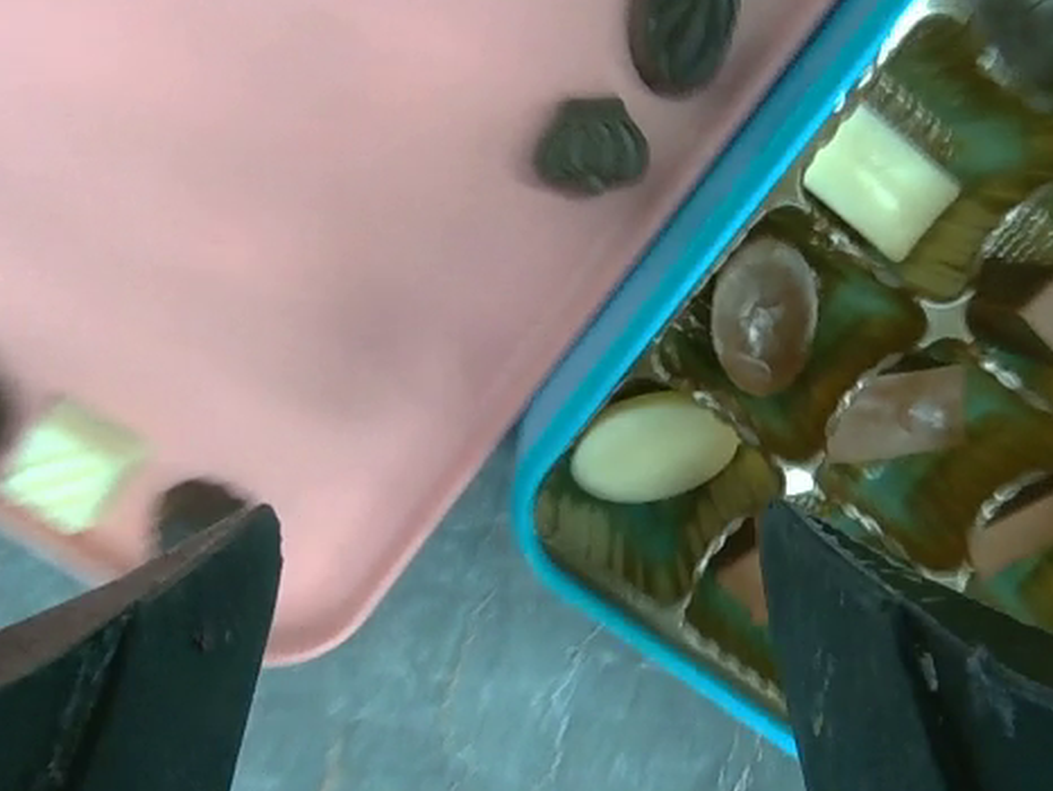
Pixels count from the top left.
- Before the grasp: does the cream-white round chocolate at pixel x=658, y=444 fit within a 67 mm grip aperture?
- yep
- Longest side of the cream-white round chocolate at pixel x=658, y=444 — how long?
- approximately 39 mm
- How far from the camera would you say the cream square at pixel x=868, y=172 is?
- approximately 192 mm
